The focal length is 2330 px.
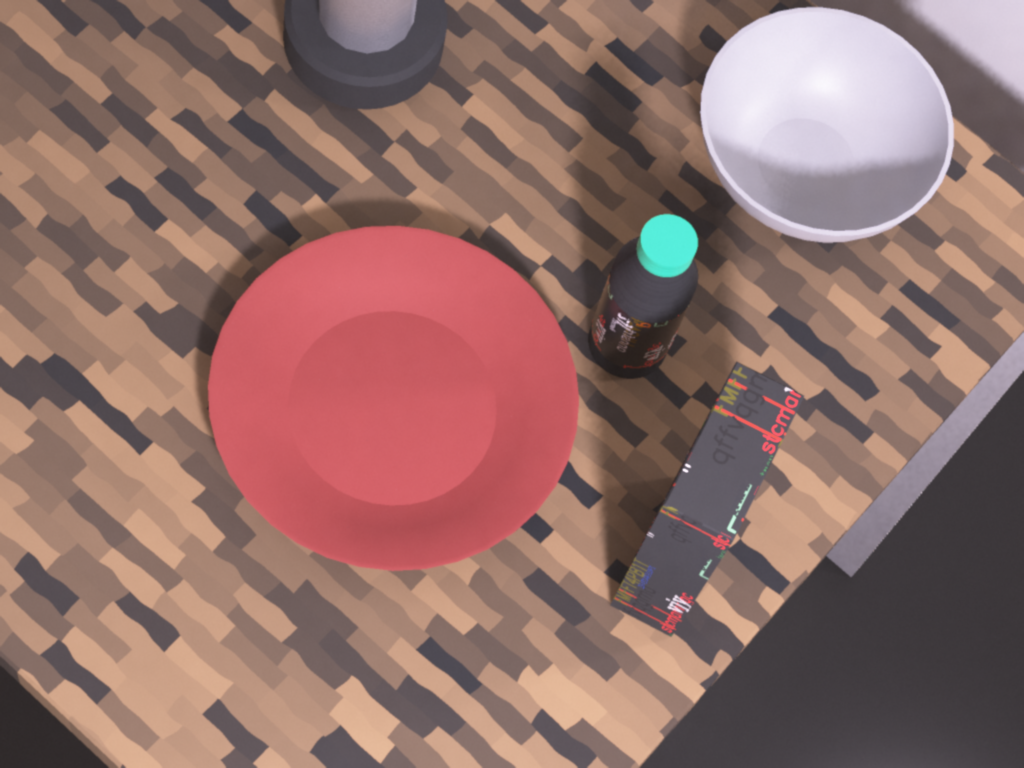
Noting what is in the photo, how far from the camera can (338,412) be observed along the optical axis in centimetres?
129.2

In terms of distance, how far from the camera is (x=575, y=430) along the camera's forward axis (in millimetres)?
1282

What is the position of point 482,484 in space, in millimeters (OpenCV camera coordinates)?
(-16, 55, 1282)

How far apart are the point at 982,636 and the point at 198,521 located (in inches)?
46.75

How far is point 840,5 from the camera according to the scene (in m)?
1.61

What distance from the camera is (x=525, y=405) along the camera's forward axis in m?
1.30

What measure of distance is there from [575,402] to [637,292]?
8.7 cm

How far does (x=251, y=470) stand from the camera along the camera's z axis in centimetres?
125.8

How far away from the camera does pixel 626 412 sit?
1.32m

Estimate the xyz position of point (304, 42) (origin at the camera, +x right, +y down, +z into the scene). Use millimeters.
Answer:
(-120, -197, 1342)

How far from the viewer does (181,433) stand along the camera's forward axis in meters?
1.28

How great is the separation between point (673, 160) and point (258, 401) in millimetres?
292

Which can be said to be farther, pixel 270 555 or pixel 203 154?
pixel 203 154

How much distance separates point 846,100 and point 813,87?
0.02 m

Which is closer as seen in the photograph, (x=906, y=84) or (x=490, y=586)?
(x=490, y=586)

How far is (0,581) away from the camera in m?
1.24
